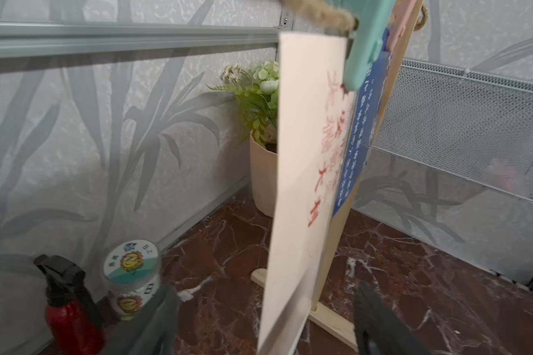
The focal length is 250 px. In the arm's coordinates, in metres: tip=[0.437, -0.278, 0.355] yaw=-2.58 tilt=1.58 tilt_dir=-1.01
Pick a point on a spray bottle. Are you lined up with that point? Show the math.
Spray bottle: at (72, 315)
Going straight down, the gripper lands: below the image
Offset right in the image: about -0.210 m
Offset up in the image: about 0.125 m
Image right, in the arm's axes = (cos(yaw), sin(yaw)) = (cos(-2.58), sin(-2.58)) = (-0.846, -0.533)
Image up, in the arm's axes = (-sin(yaw), cos(yaw)) = (0.533, -0.846)
Move = offset right * image right + offset up * image up = -0.210 * (-0.846, -0.533) + 0.125 * (0.533, -0.846) = (0.244, 0.006) m
Target = tip + move = (0.437, -0.278) + (0.244, 0.006) = (0.681, -0.272) m
Distance to move = sqrt(0.244^2 + 0.006^2) = 0.244 m
Lined up (within 0.02 m)? 0.244 >= 0.02, so no
